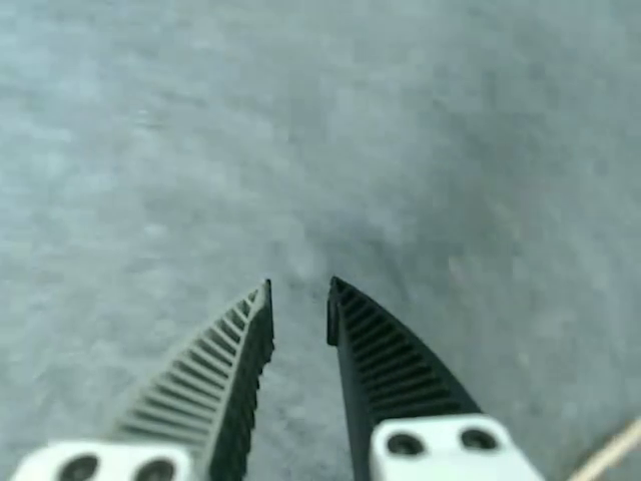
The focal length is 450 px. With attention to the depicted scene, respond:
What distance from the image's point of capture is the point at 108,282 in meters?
0.163

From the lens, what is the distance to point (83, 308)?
166 mm

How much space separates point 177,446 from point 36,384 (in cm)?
12.9

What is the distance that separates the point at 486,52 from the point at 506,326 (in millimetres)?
100

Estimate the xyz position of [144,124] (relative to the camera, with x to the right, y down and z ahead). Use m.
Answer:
(-0.055, -0.038, 0.153)

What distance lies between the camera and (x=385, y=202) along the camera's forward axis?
162 millimetres

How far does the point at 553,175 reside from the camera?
0.528 feet

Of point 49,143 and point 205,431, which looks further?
point 49,143

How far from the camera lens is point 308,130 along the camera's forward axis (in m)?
0.155

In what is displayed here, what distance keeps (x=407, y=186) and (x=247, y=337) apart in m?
0.085

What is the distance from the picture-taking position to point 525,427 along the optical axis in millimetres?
188

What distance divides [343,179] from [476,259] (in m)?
0.058

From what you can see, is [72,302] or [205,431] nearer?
[205,431]

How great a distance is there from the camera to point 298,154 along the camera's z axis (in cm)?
15.6

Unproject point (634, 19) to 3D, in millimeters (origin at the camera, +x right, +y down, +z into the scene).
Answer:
(109, -74, 152)

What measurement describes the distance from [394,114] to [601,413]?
149mm

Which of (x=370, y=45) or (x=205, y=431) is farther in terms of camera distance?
(x=370, y=45)

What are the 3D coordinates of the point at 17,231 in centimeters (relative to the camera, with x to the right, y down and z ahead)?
(-10.1, -0.2, 15.7)

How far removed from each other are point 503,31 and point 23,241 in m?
0.177

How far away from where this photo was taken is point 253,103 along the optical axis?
15.2cm

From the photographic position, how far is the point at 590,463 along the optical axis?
0.610 feet
